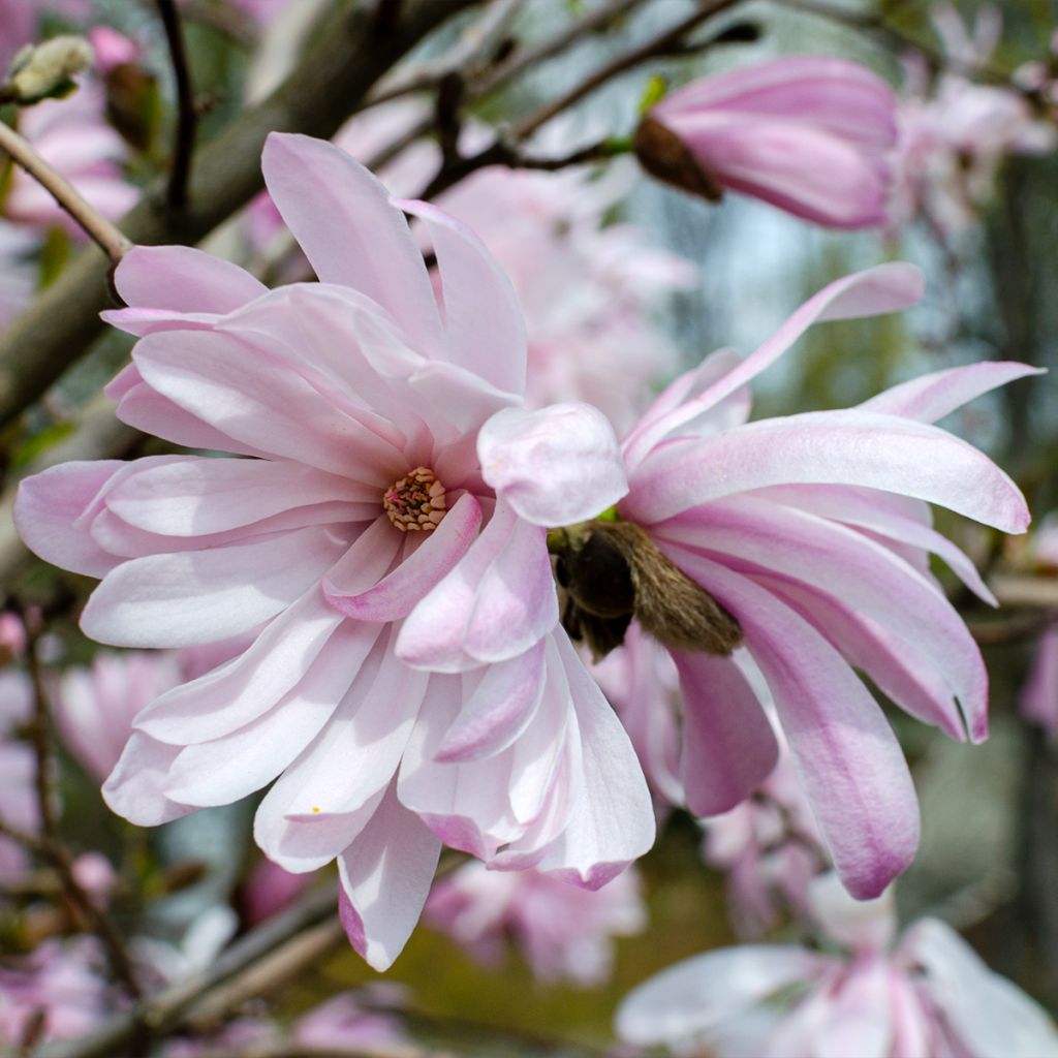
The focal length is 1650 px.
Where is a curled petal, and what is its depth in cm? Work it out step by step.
Position in the image: (553, 463)
Opposite edges: (477, 443), (626, 480)
Apparent size = sqrt((626 - 477)^2 + (480 - 443)^2) = 154 px
Physical size: about 1.7 cm
Distance = focal length * physical size / apparent size = 1650 * 1.7 / 154 = 18.2 cm
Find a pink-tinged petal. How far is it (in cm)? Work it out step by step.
Position in the image: (828, 464)
Opposite edges: (644, 464), (1018, 489)
Apparent size = sqrt((1018 - 644)^2 + (489 - 464)^2) = 375 px
Physical size: about 4.5 cm
Distance = focal length * physical size / apparent size = 1650 * 4.5 / 375 = 19.8 cm
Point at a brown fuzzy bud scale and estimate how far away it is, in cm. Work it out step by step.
Position in the image: (635, 591)
Opposite edges: (558, 554), (738, 645)
Apparent size = sqrt((738 - 558)^2 + (645 - 554)^2) = 202 px
Physical size: about 2.6 cm
Distance = focal length * physical size / apparent size = 1650 * 2.6 / 202 = 21.2 cm
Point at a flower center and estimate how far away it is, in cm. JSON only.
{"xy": [414, 500], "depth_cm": 21.6}
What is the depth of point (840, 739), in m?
0.20
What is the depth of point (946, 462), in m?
0.19
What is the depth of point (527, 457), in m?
0.18
